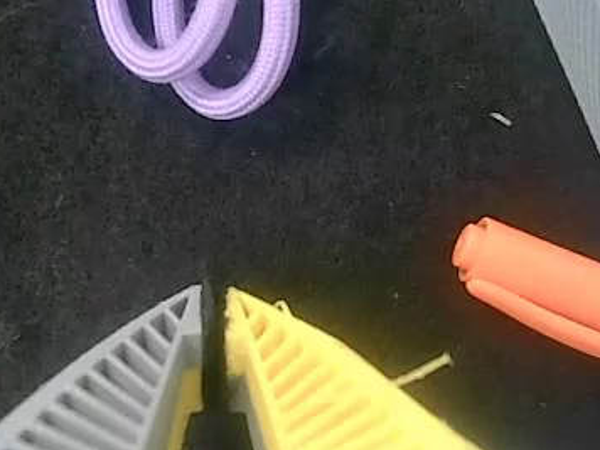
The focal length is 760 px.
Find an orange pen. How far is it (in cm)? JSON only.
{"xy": [562, 299], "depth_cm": 12.7}
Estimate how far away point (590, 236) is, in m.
0.14
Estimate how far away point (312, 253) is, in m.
0.14
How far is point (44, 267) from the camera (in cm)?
13.6
